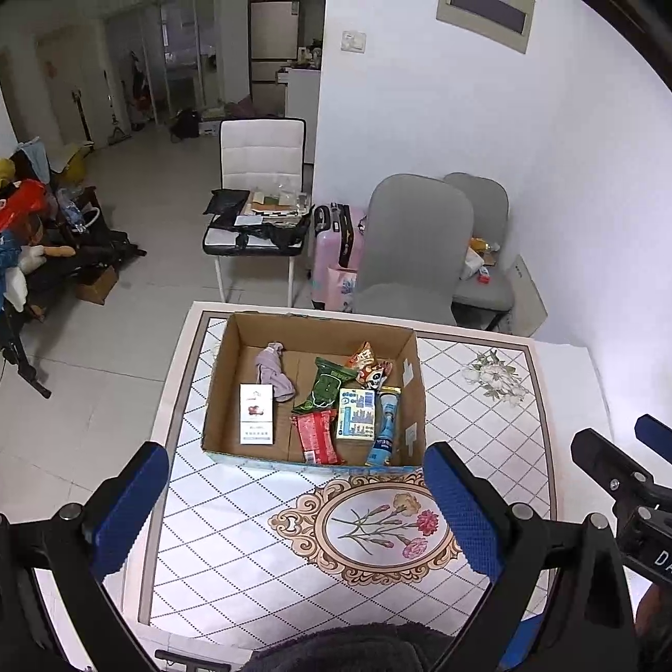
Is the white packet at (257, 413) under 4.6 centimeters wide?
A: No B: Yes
A: No
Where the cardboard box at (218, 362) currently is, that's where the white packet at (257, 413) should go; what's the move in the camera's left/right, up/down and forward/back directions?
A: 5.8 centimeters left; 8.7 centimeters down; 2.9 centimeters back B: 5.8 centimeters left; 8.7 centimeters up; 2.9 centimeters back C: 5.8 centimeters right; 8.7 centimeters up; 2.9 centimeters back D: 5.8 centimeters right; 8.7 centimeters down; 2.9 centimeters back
B: 5.8 centimeters left; 8.7 centimeters up; 2.9 centimeters back
